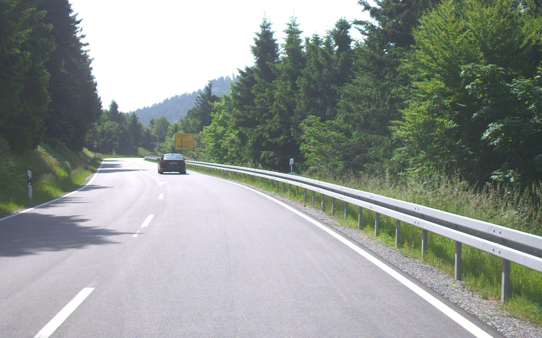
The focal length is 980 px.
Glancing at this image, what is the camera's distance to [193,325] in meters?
8.68

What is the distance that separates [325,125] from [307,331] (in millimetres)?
61902

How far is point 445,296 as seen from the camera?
34.3ft

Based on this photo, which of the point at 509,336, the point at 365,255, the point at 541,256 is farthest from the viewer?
the point at 365,255

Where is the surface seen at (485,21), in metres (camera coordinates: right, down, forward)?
(7.02, -4.82, 32.12)

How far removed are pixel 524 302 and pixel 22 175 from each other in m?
37.4

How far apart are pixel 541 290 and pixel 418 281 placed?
2157mm

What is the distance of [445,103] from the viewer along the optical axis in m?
33.4

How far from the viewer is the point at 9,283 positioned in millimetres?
11623

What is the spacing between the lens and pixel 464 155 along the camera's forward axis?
1334 inches

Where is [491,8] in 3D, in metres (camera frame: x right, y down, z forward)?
(7.29, -5.27, 32.38)

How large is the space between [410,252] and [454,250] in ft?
4.91

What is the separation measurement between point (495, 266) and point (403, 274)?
58.5 inches

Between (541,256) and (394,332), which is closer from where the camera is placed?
(394,332)

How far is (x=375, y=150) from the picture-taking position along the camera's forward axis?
160 feet

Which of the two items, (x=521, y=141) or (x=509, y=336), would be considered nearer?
(x=509, y=336)

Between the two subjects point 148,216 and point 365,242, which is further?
point 148,216

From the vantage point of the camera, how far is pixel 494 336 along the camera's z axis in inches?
319

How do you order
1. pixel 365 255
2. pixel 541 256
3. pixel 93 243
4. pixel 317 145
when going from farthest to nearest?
1. pixel 317 145
2. pixel 93 243
3. pixel 365 255
4. pixel 541 256

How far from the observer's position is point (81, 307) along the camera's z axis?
9.65 metres

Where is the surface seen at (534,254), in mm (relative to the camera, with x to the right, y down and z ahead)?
(2457, 800, 9175)

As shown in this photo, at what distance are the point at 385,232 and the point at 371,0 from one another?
24.9 m

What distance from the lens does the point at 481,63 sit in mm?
30957
